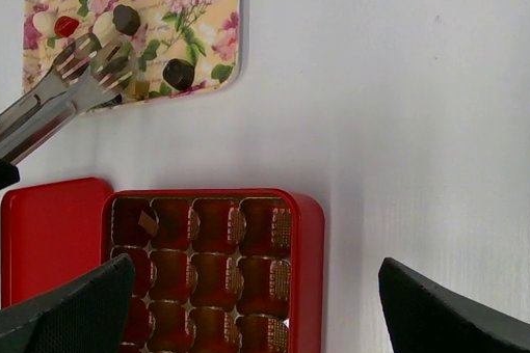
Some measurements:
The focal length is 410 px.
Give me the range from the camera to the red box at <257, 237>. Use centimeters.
32.4 cm.

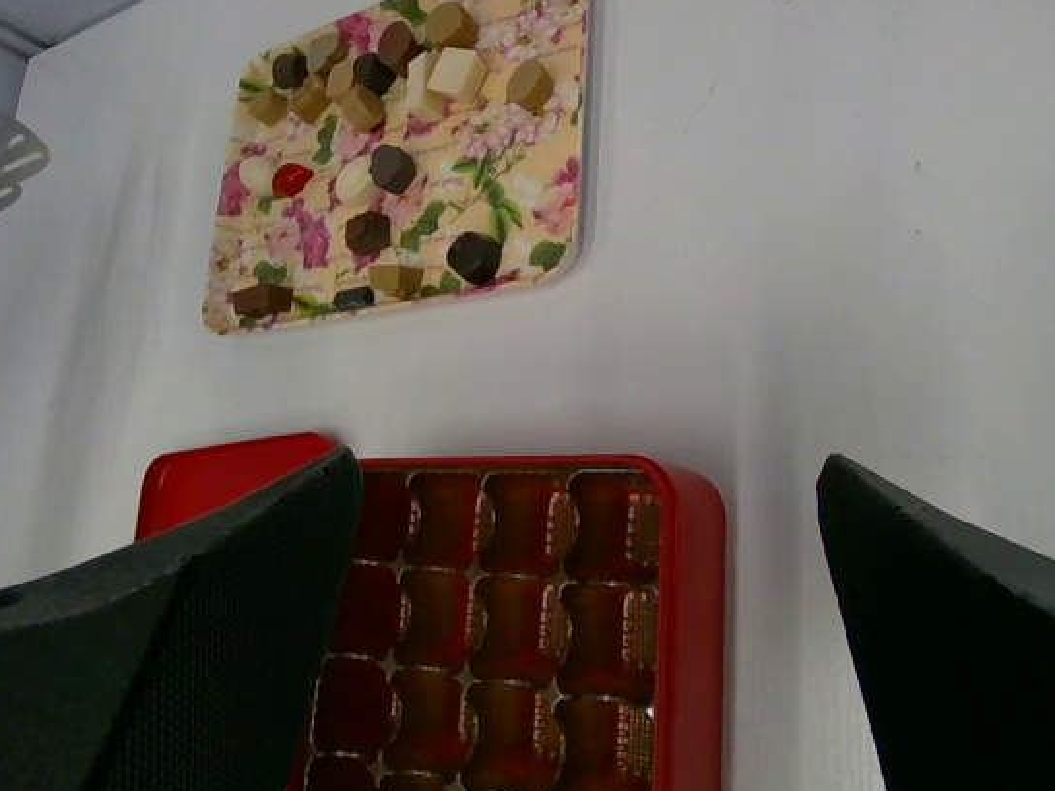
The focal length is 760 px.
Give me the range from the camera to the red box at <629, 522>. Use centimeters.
32.8 cm.

